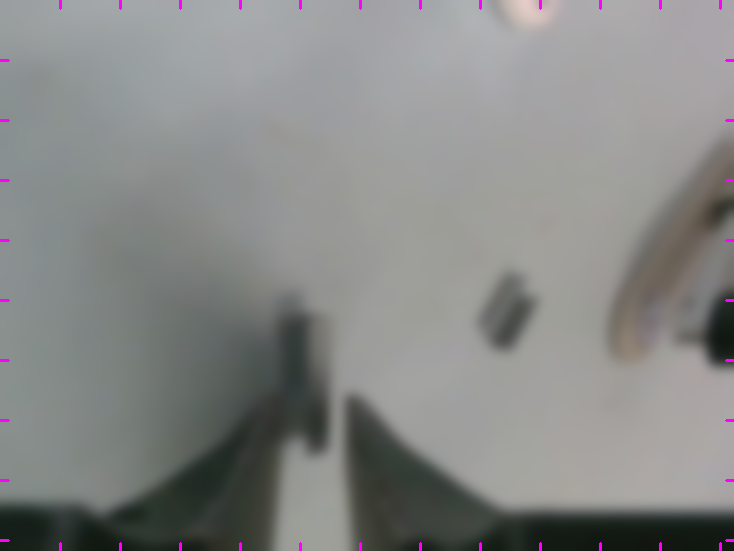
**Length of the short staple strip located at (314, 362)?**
approx. 0.042m

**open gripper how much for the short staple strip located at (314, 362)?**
approx. 0.013m

